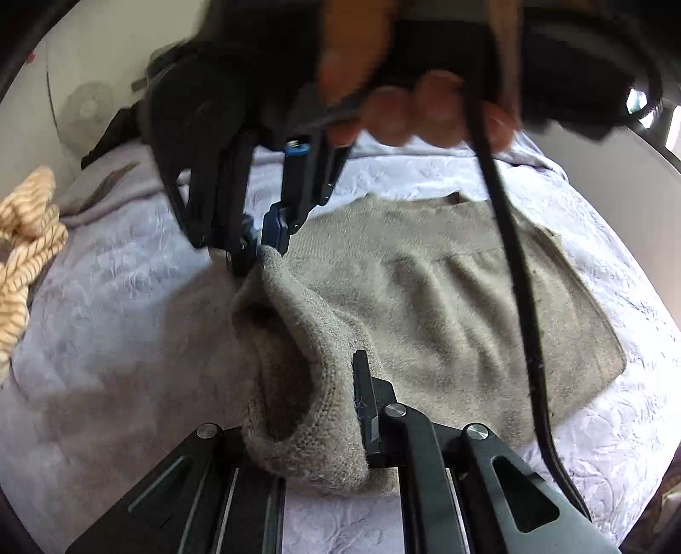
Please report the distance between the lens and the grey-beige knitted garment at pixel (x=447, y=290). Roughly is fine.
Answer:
226 mm, roughly.
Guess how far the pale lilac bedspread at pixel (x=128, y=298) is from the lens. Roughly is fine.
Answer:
233 mm or so.
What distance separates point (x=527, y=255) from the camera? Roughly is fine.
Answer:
It's about 262 mm away.
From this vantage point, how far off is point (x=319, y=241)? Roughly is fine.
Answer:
Looks like 247 mm.
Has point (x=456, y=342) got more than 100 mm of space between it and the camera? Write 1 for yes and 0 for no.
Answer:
1
